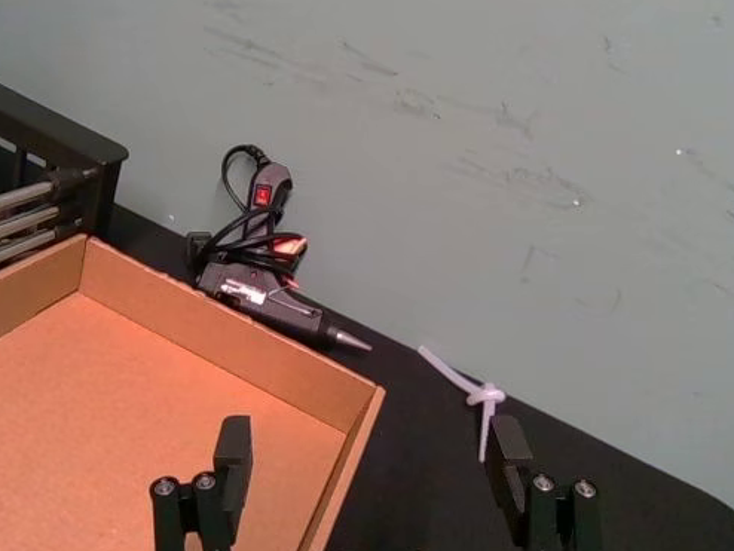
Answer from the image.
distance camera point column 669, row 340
About 15.1 inches
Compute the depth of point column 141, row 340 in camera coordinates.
About 13.4 inches
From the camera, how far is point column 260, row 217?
About 15.2 inches
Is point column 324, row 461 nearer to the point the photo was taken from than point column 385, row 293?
Yep
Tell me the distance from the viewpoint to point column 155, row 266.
About 16.2 inches
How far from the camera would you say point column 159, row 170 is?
About 17.4 inches
